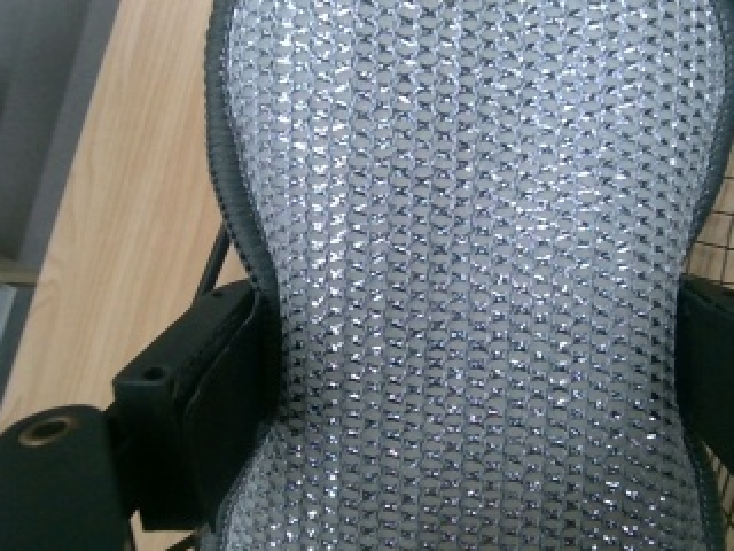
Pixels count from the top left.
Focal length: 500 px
**Question:** At what distance from the camera does the spot at (x=705, y=295) appear?
**Answer:** about 0.075 metres

**Question:** Could you work out the distance between the spot at (x=563, y=70) and the spot at (x=705, y=295)?
**Answer:** about 0.043 metres

**Question:** In three-dimensional space, how far apart are the spot at (x=345, y=171) and the spot at (x=388, y=219)?
**Answer:** about 0.010 metres

**Question:** distance camera the spot at (x=345, y=171)
**Answer:** about 0.078 metres

**Question:** How far is the spot at (x=659, y=189) away from the spot at (x=329, y=207)?
**Answer:** about 0.053 metres

**Question:** What's the z-distance of the spot at (x=388, y=219) from the camera?
**Answer:** about 0.079 metres

**Question:** what is distance of the spot at (x=563, y=70) to the camera
**Answer:** about 0.076 metres

